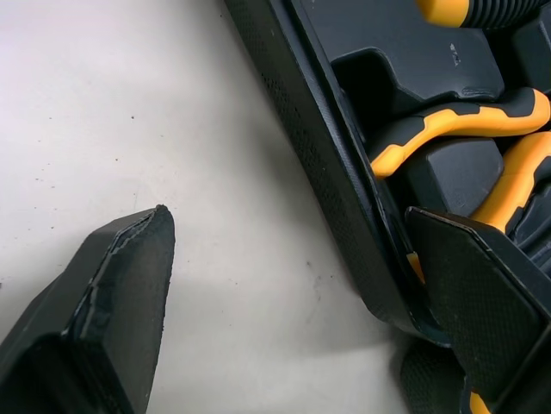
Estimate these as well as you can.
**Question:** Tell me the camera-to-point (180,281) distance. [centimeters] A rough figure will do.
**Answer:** 10 centimetres.

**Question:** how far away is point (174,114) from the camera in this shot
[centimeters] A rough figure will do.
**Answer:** 11 centimetres.

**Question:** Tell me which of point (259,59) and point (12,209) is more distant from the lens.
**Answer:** Point (259,59).

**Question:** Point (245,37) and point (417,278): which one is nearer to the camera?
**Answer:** Point (417,278).

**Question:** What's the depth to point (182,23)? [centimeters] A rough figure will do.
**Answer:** 11 centimetres.

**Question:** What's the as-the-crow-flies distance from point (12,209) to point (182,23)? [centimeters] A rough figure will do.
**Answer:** 8 centimetres.

